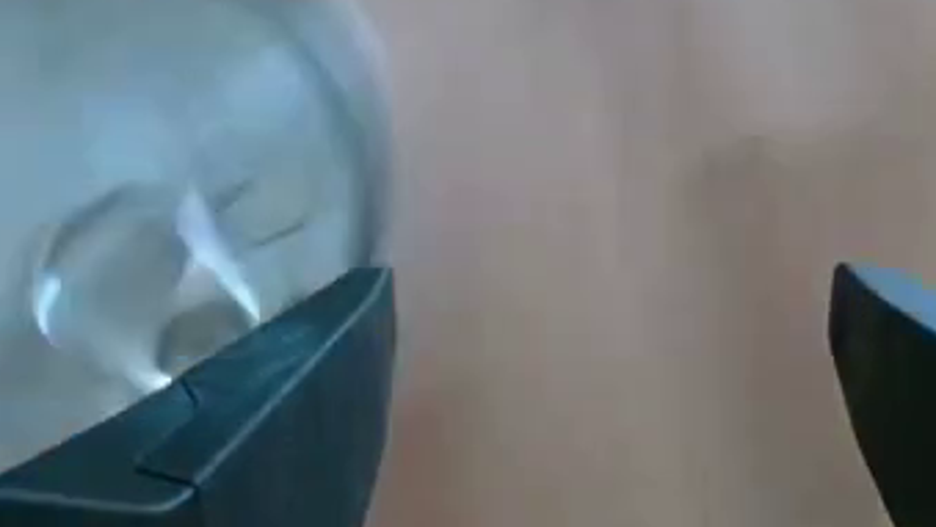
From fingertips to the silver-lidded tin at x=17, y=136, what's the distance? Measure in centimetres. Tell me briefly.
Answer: The gap between the jaw tips and the silver-lidded tin at x=17, y=136 is about 10.4 cm.
